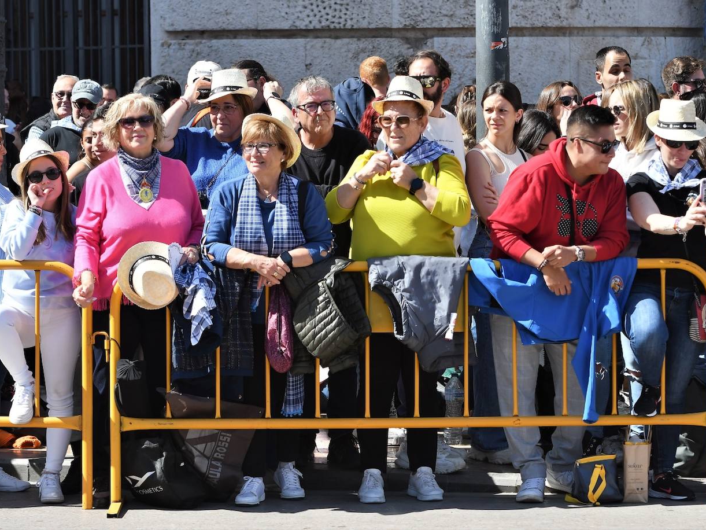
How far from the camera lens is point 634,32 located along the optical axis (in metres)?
21.2

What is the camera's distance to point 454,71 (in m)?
20.9

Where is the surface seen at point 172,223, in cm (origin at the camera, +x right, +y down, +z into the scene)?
(-94, -22, 1260)

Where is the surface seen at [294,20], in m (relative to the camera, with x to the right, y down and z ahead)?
(-0.51, -2.10, 20.81)

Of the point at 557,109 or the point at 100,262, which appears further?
the point at 557,109

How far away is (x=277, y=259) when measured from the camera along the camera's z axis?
12.3 m

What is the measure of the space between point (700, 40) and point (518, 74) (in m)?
1.72

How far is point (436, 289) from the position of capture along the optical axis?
12.4 metres

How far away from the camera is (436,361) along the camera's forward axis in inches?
490

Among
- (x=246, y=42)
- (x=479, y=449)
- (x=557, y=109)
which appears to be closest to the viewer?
(x=479, y=449)

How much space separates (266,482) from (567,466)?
1.66 m

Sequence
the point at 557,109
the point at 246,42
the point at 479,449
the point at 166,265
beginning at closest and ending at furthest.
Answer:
the point at 166,265, the point at 479,449, the point at 557,109, the point at 246,42

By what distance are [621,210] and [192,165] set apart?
112 inches

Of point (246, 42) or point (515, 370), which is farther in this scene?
point (246, 42)

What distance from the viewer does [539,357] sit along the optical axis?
43.3 ft

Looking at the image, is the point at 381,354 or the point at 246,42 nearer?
the point at 381,354

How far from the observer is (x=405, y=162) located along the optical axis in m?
12.8

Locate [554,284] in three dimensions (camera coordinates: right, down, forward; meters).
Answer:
(1.04, 0.10, 12.44)

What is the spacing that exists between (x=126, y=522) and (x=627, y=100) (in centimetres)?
416

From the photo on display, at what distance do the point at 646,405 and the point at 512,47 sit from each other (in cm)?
865

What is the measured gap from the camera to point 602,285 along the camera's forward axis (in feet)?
41.3

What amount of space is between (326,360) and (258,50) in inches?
346

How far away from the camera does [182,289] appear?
40.1ft
